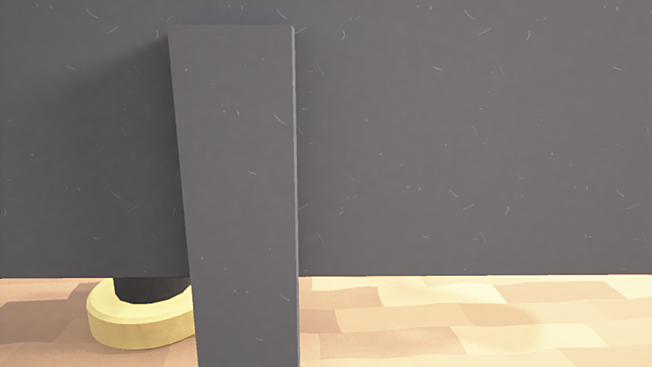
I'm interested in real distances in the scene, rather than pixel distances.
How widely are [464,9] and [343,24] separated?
0.198 feet

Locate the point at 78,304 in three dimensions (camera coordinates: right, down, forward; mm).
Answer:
(-275, 134, 500)

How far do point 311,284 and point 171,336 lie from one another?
0.177m

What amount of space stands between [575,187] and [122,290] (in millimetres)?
397

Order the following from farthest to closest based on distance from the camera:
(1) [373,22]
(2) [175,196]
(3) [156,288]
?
(3) [156,288] → (2) [175,196] → (1) [373,22]

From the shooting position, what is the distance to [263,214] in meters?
0.224

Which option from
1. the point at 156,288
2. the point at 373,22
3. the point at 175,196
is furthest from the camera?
the point at 156,288

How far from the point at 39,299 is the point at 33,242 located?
0.316 meters

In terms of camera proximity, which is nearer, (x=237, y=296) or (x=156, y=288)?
(x=237, y=296)

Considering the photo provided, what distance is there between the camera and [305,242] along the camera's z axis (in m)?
0.257

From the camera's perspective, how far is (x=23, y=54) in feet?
0.743

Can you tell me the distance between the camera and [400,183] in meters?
0.248

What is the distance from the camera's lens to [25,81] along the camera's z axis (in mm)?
230

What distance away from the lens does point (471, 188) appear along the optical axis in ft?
0.819

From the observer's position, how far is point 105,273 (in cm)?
26.1

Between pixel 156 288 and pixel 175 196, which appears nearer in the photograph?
pixel 175 196

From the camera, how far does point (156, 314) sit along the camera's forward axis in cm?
41.8

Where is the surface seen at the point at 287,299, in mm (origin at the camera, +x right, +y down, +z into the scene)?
(-20, 61, 237)

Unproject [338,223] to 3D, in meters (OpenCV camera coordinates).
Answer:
(0.007, 0.023, 0.254)

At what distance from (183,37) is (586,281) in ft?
1.811

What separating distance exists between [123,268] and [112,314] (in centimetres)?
19.1

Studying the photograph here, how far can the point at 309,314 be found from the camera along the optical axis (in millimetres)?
480

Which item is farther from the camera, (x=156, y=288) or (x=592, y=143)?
(x=156, y=288)
